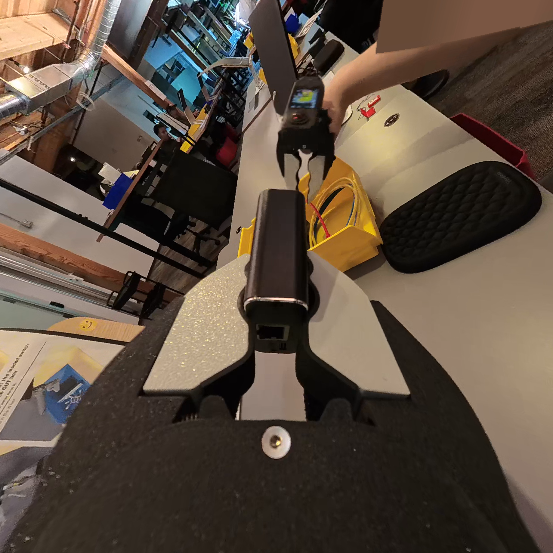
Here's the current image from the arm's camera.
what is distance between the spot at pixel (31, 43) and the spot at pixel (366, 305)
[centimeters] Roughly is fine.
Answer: about 616 cm
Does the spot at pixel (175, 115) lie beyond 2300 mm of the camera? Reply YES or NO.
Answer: YES
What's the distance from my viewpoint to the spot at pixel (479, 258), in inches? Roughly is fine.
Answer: about 12 in
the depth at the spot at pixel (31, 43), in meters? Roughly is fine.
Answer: about 3.58 m
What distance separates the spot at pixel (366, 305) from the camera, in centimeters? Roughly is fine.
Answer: about 9 cm
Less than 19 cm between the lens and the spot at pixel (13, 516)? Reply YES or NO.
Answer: NO
